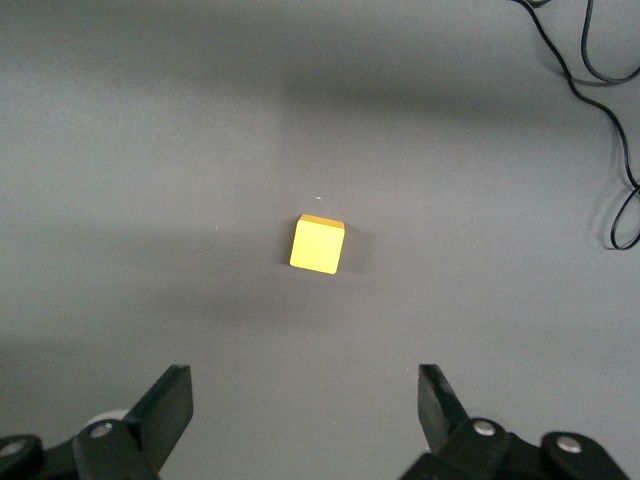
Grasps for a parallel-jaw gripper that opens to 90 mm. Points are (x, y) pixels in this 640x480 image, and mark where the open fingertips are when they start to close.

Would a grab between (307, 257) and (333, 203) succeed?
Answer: No

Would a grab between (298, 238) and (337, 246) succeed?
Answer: No

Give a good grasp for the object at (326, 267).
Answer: [[286, 235], [349, 249]]

